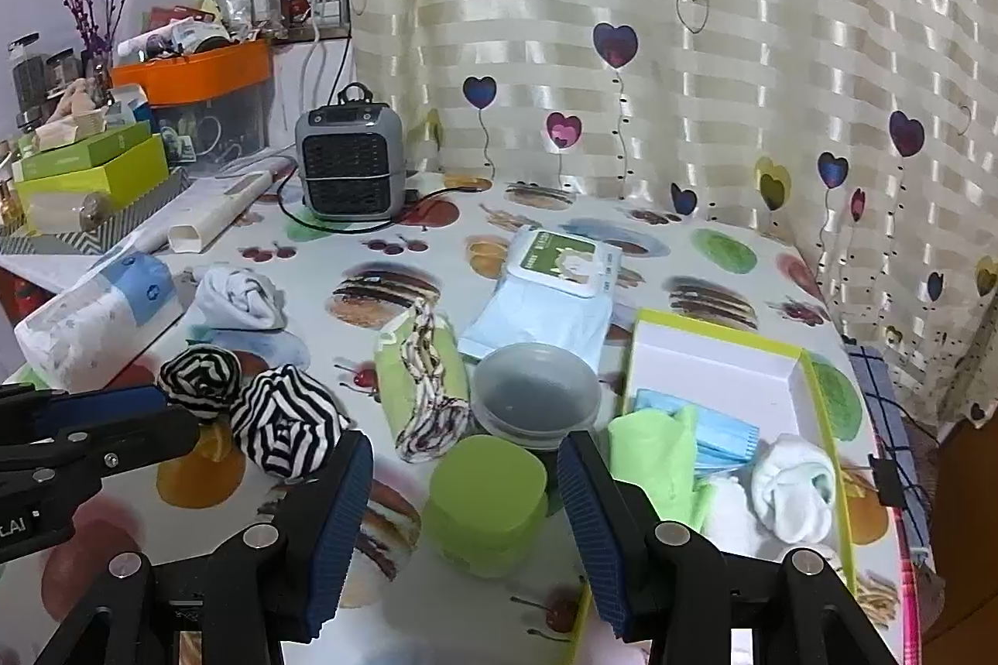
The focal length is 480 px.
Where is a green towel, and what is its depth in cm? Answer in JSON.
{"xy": [650, 445], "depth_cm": 22.5}
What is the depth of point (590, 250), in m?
0.36
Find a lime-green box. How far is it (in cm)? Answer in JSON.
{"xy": [91, 152], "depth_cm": 48.6}
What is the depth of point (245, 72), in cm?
65.2
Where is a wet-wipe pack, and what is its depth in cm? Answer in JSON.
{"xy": [556, 288], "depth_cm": 30.9}
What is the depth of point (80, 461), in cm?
10.4
